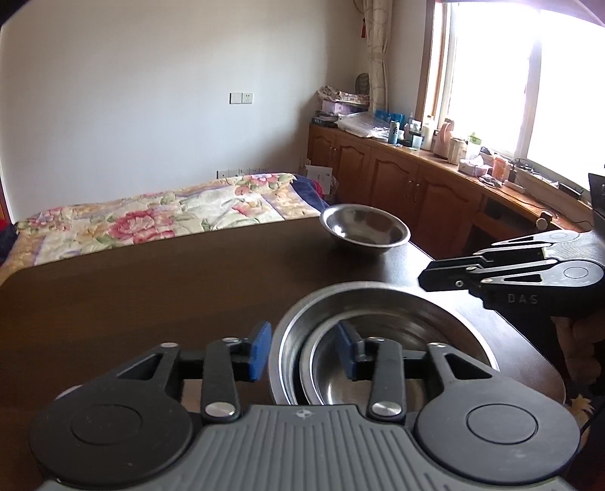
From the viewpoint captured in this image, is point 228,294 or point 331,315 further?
point 228,294

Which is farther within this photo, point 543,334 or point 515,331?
point 515,331

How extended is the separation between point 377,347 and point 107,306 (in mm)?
294

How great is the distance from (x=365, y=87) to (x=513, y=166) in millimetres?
1346

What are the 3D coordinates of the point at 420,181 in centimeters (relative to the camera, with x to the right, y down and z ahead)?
(57.8, -41.6, 131.6)

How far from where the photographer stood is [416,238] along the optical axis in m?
1.419

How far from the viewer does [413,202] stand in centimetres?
139.0

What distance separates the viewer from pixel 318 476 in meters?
0.041

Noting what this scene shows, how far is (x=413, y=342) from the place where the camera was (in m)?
0.205

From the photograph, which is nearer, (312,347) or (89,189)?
(312,347)

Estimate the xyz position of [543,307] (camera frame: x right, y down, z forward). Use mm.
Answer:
(130, 24, 114)

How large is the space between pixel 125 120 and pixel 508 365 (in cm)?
213.8

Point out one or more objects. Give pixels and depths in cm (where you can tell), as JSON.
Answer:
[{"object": "flowered quilt", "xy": [150, 218], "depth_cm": 97.0}, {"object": "smaller steel bowl", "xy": [341, 385]}, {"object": "large steel bowl", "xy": [378, 292], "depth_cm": 21.7}, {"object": "dark table", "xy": [150, 303], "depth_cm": 27.3}]

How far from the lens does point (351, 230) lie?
449mm

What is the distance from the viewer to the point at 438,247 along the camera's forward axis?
130.7 centimetres

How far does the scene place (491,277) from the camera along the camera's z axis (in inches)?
5.97

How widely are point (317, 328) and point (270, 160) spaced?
2.092 meters

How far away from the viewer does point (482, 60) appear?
1167mm
